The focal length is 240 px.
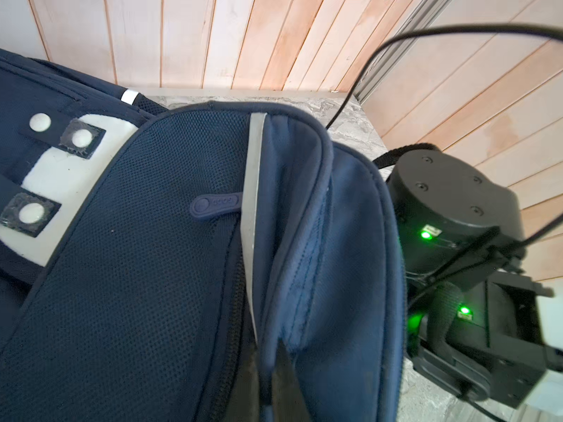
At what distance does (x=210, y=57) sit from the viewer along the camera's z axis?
0.422 meters

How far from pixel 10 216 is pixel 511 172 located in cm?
79.1

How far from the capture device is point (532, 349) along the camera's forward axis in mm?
153

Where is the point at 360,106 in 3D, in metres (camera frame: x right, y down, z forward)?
(0.215, -0.269, 0.679)

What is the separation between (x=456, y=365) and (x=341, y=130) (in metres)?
0.507

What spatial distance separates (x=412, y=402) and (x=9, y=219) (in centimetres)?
51.9

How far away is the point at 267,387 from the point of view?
73 mm

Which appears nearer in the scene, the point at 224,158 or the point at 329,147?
the point at 329,147

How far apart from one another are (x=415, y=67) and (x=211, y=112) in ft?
2.151

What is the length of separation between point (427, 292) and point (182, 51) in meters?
0.455

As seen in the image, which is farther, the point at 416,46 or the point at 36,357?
the point at 416,46

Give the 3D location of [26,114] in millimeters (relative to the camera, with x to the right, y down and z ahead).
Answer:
(-215, -76, 185)

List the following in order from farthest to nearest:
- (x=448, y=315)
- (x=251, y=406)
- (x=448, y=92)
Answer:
(x=448, y=92) > (x=448, y=315) > (x=251, y=406)

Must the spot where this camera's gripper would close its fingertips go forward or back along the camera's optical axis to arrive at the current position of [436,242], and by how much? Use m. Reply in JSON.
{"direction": "forward", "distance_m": 0.044}

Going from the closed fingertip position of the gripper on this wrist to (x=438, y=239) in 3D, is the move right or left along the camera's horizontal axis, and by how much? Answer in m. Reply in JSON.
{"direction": "right", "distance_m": 0.092}

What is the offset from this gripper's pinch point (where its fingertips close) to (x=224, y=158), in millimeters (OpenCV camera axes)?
(-30, -85, 62)

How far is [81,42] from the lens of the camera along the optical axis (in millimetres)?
306

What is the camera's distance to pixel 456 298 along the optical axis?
0.153 meters

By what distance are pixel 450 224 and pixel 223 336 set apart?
12.7 cm

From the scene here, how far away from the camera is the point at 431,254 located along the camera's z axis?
14.2cm

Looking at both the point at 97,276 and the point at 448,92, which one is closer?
the point at 97,276

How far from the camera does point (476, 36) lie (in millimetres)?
536

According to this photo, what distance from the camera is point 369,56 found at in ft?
2.077

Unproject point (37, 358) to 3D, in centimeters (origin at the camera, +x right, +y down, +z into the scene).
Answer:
(-13.6, 7.6, 11.9)

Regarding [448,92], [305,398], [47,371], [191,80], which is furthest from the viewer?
[448,92]

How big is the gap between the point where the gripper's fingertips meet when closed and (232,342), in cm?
2.8

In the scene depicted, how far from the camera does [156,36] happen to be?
350 mm
